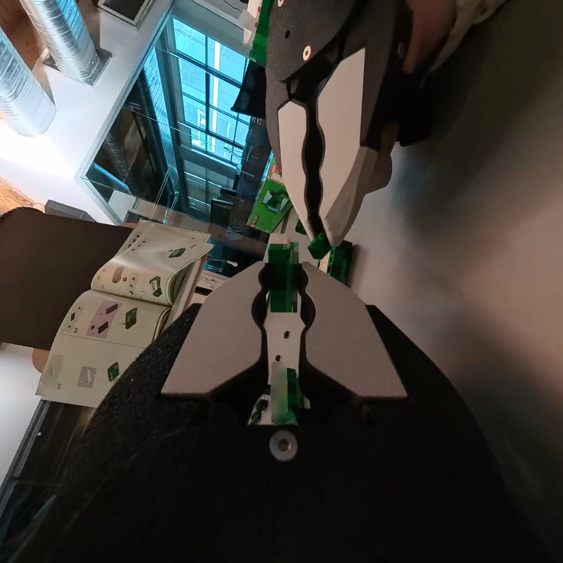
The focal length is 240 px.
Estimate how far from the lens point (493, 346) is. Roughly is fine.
9 cm.
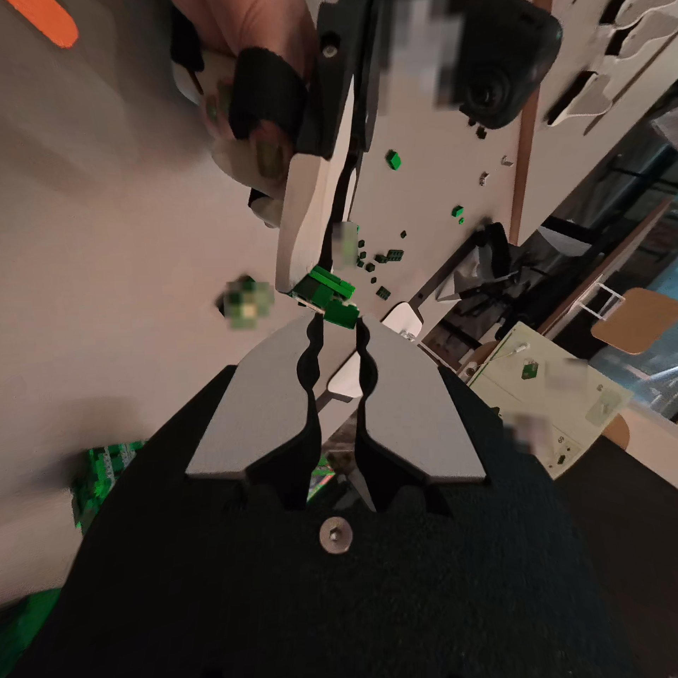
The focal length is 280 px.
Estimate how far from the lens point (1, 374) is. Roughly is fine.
22 cm.
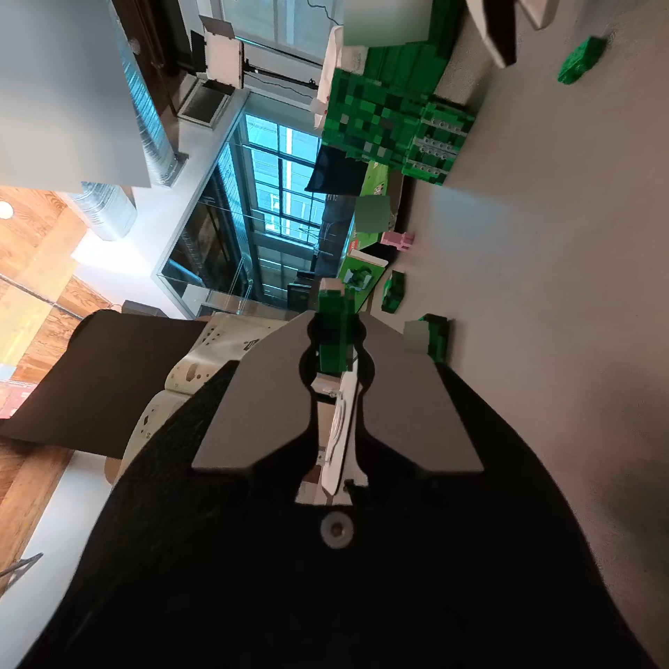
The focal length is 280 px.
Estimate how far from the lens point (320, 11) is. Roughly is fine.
311 cm.
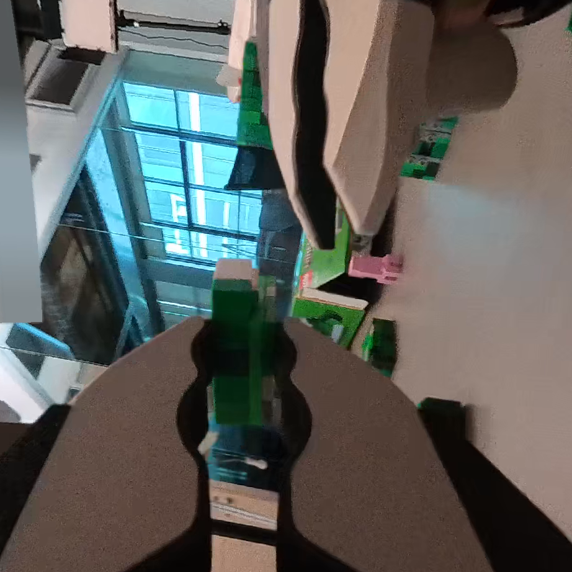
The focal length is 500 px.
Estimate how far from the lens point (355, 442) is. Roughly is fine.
9 cm.
